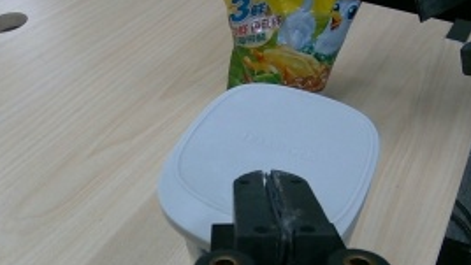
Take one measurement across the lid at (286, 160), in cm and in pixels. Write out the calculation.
Real size ≈ 8.2 cm
Endpoints: (164, 167), (376, 156)
Size in the image = sqrt((376 - 164)^2 + (167 - 156)^2) = 212 px
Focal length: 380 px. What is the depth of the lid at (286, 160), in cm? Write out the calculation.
Depth = focal length * real size / size in the image = 380 * 8.2 / 212 = 14.7 cm
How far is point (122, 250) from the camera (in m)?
0.251
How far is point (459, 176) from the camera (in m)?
0.289
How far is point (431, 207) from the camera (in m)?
0.270
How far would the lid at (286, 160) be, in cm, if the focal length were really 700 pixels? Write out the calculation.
Depth = focal length * real size / size in the image = 700 * 8.2 / 212 = 27.1 cm
